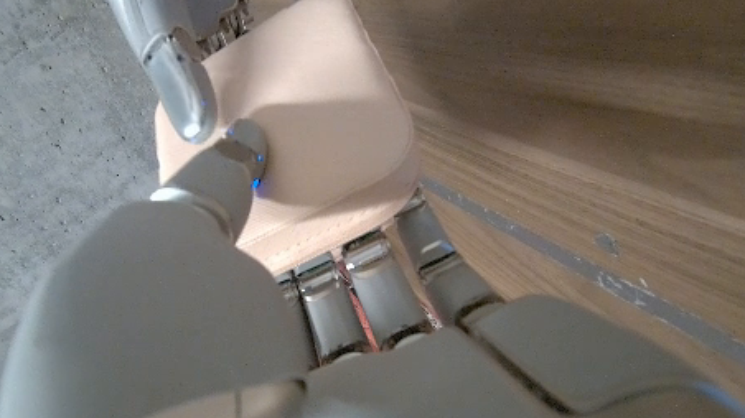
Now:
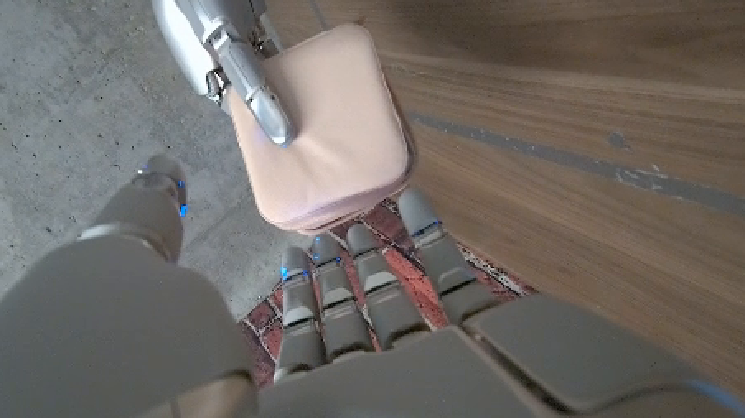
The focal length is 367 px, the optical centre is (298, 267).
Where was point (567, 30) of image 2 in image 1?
[574, 112]
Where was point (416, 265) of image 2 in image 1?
hidden
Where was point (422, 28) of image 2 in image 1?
[413, 73]
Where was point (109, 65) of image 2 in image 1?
[65, 33]
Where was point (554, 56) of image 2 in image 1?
[553, 137]
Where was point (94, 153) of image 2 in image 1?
[32, 127]
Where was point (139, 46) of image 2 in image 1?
[104, 21]
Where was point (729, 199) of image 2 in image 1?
[720, 337]
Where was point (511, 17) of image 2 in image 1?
[513, 83]
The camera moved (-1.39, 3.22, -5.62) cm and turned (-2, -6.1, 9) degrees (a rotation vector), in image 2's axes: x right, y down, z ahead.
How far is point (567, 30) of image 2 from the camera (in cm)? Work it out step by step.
Same point in image 1: (574, 112)
Lens distortion: small, but non-square pixels can throw off triangulation
Depth by eye ≈ 26.4 cm
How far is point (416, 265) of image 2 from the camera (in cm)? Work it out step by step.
Same point in image 1: hidden, so can't triangulate
Depth by eye ≈ 70.2 cm
